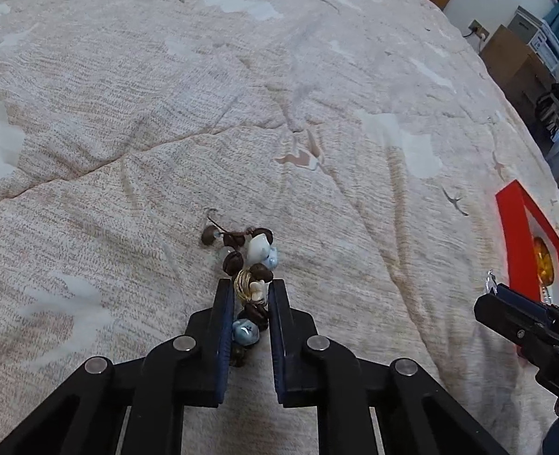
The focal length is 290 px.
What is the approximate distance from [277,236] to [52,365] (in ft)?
0.43

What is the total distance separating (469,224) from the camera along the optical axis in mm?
227

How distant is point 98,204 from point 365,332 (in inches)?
6.24

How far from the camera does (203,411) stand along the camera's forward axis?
4.27 inches

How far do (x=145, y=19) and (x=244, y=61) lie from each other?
112mm

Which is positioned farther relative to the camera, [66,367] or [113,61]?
[113,61]

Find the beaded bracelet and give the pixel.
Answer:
(245, 268)

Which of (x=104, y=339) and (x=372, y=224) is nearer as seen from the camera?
(x=104, y=339)

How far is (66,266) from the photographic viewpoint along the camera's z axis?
0.345ft

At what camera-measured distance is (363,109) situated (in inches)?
9.50

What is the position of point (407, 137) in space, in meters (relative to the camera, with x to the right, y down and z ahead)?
(0.125, -0.085, 0.248)

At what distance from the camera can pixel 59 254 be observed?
4.14 inches

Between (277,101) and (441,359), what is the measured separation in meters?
0.22

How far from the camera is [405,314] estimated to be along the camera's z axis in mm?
165

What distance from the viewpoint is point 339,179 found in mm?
188

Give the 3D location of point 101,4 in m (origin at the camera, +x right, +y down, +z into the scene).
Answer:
(-0.184, -0.239, 0.193)

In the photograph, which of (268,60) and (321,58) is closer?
(268,60)

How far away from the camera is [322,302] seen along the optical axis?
0.15 m
